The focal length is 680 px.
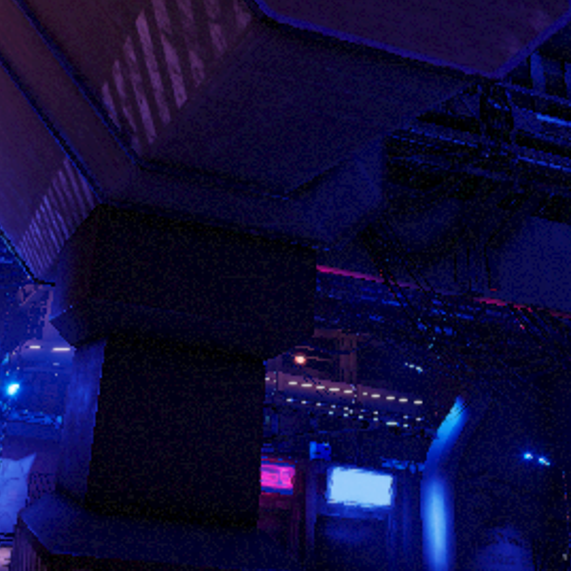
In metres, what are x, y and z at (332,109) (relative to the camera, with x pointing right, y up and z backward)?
(0.34, 1.40, -5.37)

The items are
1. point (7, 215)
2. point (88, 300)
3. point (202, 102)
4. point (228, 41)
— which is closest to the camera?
point (228, 41)

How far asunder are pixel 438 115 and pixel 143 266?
222 inches

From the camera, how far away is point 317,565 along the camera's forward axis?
117 feet

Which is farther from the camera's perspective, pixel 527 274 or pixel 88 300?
pixel 527 274

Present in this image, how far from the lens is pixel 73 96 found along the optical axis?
6740 millimetres

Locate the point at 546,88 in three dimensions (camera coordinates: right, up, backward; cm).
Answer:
(517, 418, -1493)

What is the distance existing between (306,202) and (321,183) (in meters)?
0.27

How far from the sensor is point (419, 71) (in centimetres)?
479

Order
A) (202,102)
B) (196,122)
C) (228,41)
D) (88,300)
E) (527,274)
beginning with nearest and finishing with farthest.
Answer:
(228,41) → (202,102) → (196,122) → (88,300) → (527,274)

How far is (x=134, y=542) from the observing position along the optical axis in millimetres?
7779

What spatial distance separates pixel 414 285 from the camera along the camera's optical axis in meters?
15.1

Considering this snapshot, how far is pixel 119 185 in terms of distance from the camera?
7.32 m

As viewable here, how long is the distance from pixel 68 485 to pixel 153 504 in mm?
1283

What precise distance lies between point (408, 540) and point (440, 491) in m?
2.99

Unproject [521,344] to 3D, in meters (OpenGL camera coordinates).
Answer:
(10.45, -2.27, -36.22)

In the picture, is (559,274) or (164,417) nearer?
(164,417)

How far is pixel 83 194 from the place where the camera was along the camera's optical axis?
324 inches

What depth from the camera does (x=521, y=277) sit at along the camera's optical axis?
16.1 metres

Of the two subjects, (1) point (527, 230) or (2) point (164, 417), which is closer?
(2) point (164, 417)

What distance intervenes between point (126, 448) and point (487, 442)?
32.5 metres

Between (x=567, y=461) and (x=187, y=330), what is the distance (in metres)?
34.4

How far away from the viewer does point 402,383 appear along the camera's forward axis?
153 feet
